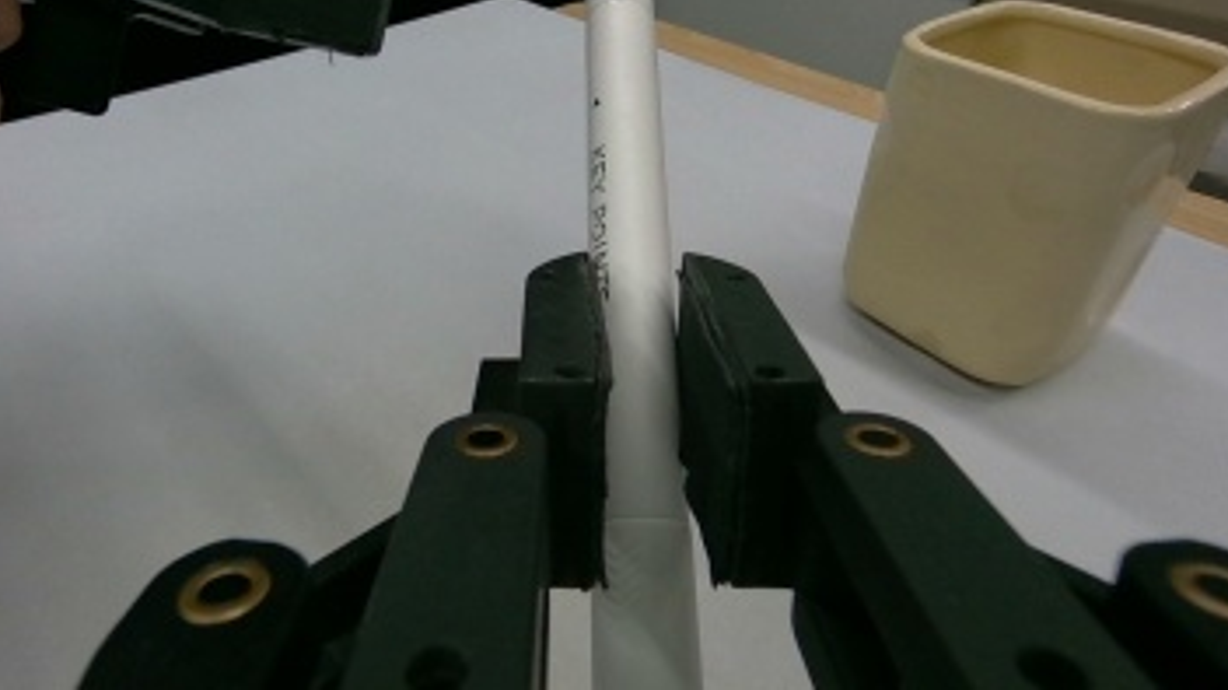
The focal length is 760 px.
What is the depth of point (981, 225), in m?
0.24
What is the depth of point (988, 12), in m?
0.27
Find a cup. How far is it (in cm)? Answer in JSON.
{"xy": [1058, 103], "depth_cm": 20.8}
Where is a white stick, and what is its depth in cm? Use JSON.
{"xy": [645, 611], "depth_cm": 7.8}
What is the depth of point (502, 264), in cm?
33.0
